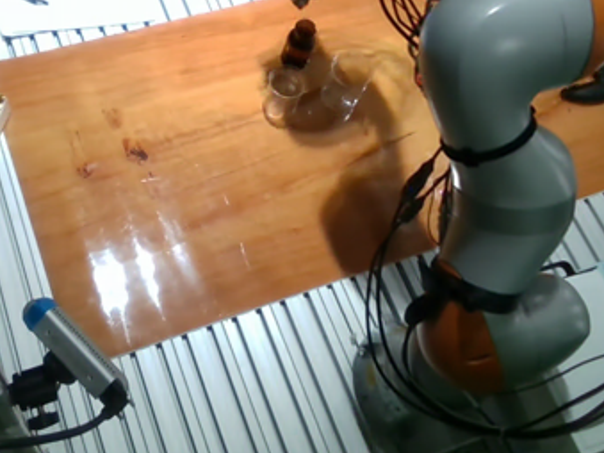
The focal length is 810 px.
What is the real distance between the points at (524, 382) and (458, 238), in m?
0.191
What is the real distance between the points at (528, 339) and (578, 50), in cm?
34.8
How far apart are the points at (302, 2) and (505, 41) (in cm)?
67.5
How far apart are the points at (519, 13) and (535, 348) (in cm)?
40.5
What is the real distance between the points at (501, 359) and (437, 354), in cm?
7.2
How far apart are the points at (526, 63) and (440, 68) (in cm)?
8.2
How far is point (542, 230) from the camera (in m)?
0.894
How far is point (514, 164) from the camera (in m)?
0.861
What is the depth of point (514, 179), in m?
0.869
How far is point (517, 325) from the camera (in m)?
0.939
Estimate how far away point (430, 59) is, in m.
0.840
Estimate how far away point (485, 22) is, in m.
0.800
